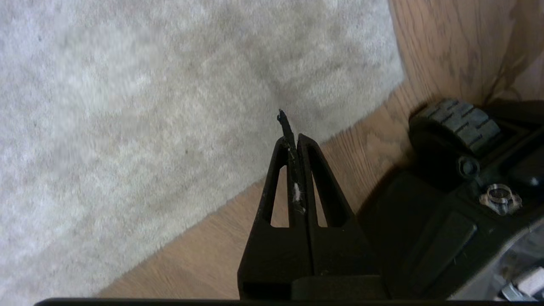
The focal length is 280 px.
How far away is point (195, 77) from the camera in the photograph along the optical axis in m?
0.325

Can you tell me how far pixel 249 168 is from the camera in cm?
41.5

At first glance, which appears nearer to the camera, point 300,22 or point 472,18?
point 300,22

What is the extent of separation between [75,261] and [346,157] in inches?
17.56

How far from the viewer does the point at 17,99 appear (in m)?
0.279

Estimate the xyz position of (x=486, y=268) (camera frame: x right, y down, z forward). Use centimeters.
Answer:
(23.0, 12.2, 29.4)

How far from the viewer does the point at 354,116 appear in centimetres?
41.8

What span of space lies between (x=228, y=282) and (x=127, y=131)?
348 millimetres

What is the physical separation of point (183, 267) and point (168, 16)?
1.257 feet

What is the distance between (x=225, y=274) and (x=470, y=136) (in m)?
0.464

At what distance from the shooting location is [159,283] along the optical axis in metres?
0.461

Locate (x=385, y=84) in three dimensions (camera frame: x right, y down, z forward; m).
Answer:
(0.169, -0.108, 0.418)

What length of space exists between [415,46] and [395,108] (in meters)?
0.103

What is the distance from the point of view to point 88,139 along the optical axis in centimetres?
31.3

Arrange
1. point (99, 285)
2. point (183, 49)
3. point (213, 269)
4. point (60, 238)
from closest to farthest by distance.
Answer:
point (183, 49)
point (60, 238)
point (99, 285)
point (213, 269)

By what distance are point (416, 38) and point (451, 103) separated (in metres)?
0.116

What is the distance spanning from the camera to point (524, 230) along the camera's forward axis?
0.284m

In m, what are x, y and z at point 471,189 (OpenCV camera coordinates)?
(0.243, 0.041, 0.334)

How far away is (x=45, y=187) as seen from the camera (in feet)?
1.045

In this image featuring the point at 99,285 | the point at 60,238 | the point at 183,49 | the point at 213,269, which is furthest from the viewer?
the point at 213,269

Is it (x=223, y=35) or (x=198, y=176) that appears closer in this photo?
(x=223, y=35)

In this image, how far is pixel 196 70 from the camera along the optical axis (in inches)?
12.66

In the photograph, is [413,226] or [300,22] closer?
[300,22]
